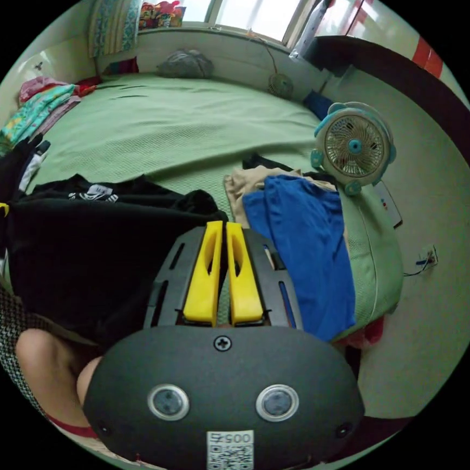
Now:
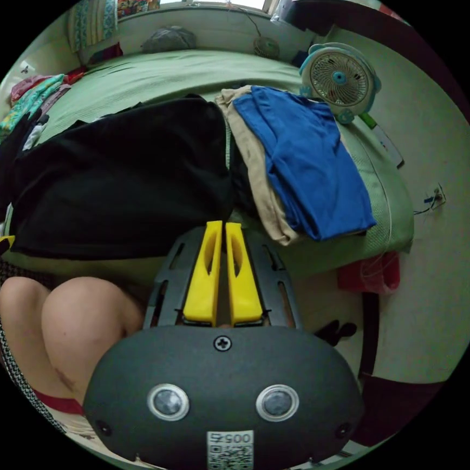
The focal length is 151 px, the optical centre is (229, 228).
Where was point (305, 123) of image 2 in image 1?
[312, 231]
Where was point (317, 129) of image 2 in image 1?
[322, 233]
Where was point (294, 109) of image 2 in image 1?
[304, 210]
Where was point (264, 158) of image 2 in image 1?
hidden
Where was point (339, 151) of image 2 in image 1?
[339, 254]
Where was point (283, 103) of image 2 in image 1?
[294, 205]
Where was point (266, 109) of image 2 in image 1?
[276, 221]
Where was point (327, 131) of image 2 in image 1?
[332, 231]
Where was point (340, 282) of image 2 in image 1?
hidden
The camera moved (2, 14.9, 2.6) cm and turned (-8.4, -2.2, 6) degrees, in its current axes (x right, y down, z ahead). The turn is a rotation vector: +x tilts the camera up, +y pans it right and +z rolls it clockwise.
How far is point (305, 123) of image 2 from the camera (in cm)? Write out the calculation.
In image 1: (312, 231)
Lens distortion: too large to triangulate
Depth by eye ~ 22.5 cm
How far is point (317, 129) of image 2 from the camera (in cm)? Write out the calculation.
In image 1: (322, 233)
Lens distortion: too large to triangulate
Depth by eye ~ 23.4 cm
